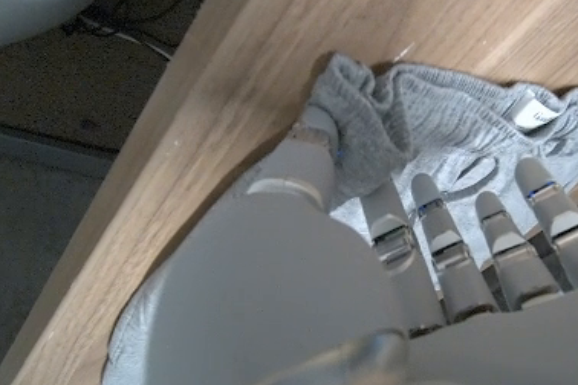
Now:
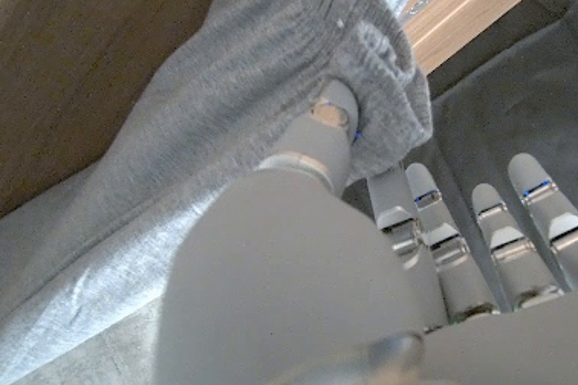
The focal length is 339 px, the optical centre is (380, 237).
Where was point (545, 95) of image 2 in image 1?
out of view
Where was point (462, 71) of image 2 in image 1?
out of view
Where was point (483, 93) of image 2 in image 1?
out of view
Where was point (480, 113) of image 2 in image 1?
out of view
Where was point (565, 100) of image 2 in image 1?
out of view
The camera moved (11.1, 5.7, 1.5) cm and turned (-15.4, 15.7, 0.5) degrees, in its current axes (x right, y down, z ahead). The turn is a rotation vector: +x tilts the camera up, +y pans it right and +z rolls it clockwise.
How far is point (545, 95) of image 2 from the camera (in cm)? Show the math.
Same point in image 1: out of view, so can't triangulate
Depth by eye ≈ 64.5 cm
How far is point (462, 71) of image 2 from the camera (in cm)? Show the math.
Same point in image 1: out of view, so can't triangulate
Depth by eye ≈ 68.8 cm
